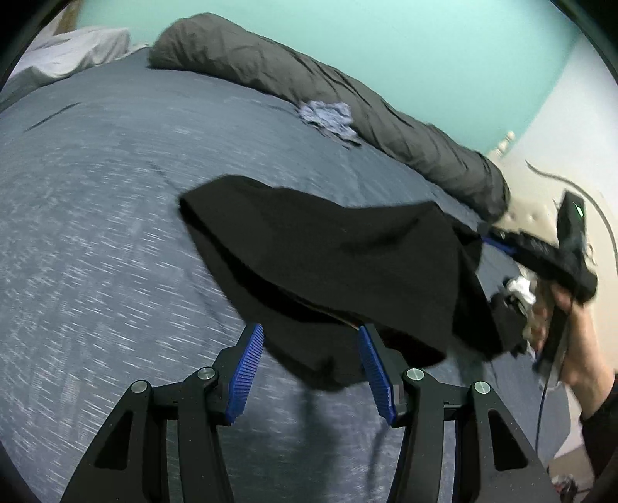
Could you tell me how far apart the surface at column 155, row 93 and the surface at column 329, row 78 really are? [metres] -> 0.626 metres.
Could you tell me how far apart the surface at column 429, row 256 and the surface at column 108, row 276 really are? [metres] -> 0.291 metres.
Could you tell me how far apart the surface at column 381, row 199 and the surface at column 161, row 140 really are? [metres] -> 0.437 metres.
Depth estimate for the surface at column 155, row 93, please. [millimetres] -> 361 millimetres.
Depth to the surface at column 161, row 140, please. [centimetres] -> 26.8 centimetres.
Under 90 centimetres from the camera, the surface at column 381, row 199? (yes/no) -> Yes.
